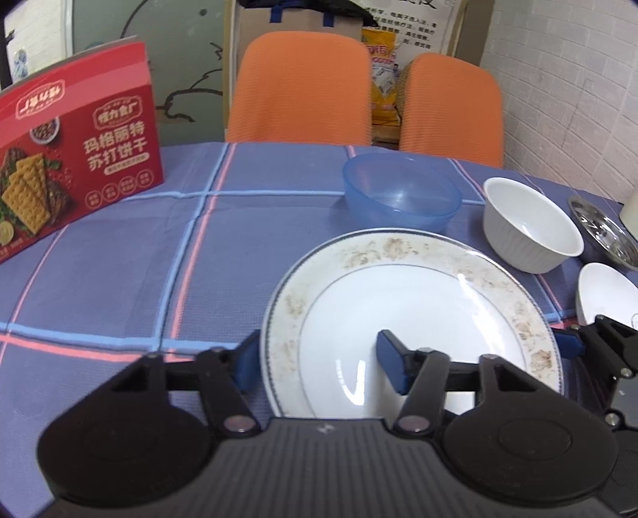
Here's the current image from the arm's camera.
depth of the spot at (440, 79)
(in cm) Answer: About 68.7 centimetres.
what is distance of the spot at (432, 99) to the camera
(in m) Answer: About 0.711 metres.
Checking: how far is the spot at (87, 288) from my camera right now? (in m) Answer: About 0.165 metres.
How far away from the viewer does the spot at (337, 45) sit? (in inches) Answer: About 23.6 inches.
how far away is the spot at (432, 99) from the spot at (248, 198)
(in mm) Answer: About 710 millimetres.
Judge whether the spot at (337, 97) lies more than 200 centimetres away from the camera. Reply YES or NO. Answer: NO.
